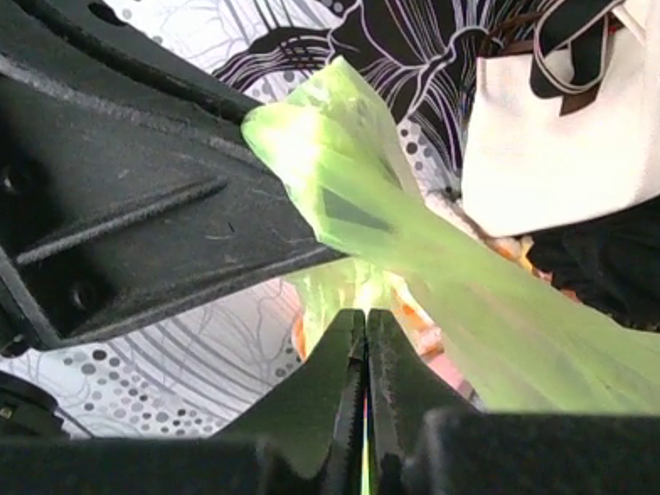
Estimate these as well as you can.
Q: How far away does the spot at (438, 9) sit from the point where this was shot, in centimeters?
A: 72.7
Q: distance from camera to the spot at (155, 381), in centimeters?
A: 81.9
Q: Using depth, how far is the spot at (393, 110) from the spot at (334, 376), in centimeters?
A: 69.5
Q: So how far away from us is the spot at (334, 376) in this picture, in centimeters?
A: 10.0
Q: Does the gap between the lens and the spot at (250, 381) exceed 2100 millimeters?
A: no
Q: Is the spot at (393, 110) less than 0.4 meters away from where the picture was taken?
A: no
